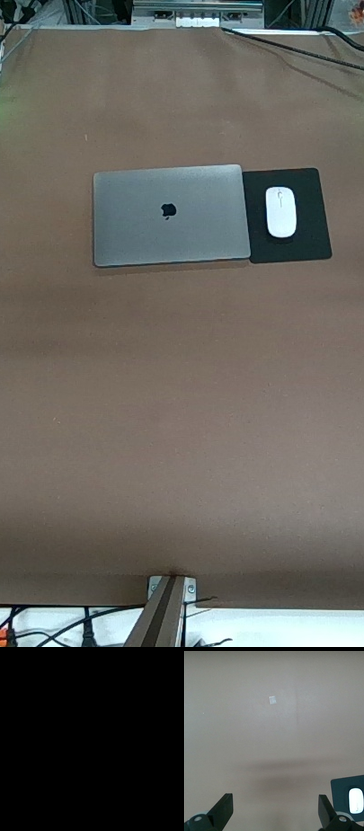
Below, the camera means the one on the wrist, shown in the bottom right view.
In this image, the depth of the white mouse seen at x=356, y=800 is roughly 60.5 cm.
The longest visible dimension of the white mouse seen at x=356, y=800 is 11.2 cm.
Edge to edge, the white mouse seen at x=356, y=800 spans 6.1 cm.
